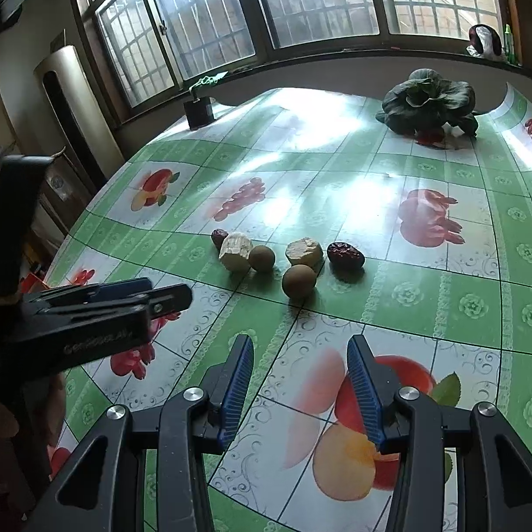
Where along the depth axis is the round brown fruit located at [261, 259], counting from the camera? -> It's 21.2 cm away.
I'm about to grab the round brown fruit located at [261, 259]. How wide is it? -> I'd estimate 2.1 cm.
